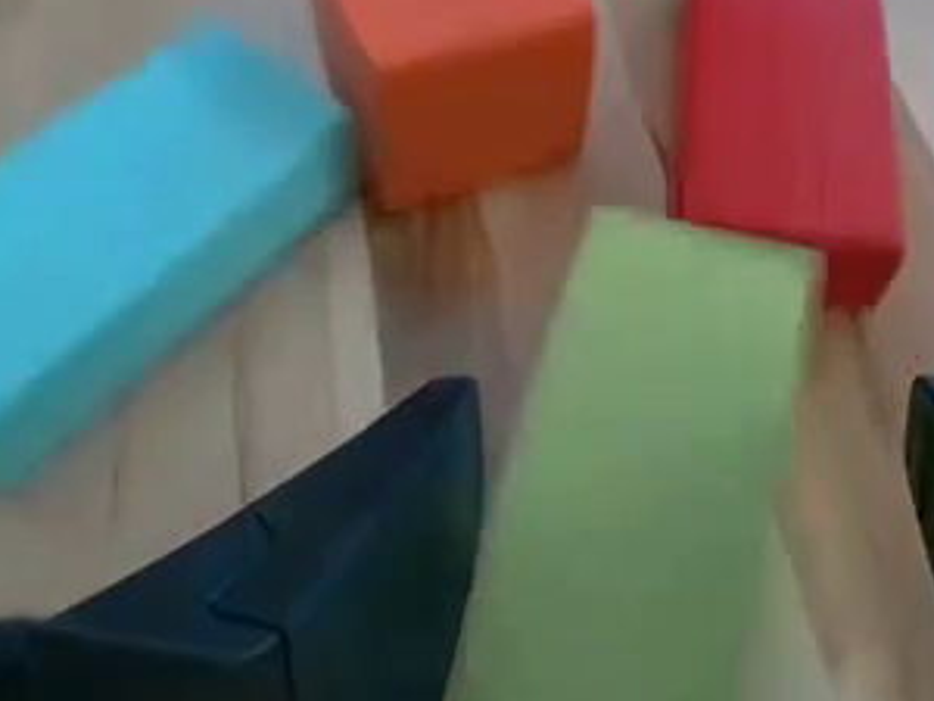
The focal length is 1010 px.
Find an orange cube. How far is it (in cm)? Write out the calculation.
Location: (449, 35)
Opposite edges: (334, 87), (592, 7)
Span in the image = sqrt((592 - 334)^2 + (87 - 7)^2) = 270 px
Real span ≈ 3.6 cm
Depth = focal length * real span / span in the image = 1010 * 3.6 / 270 = 13.5 cm
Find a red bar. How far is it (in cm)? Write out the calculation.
Location: (789, 104)
Opposite edges: (674, 123), (895, 123)
Span in the image = 895 - 674 = 221 px
Real span ≈ 3.1 cm
Depth = focal length * real span / span in the image = 1010 * 3.1 / 221 = 14.2 cm
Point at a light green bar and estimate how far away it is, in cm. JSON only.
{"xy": [639, 475], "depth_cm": 10.8}
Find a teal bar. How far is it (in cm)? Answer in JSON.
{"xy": [63, 291], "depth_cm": 11.5}
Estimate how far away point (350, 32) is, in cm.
12.5
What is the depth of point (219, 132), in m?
0.130
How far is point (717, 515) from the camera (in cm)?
10.7
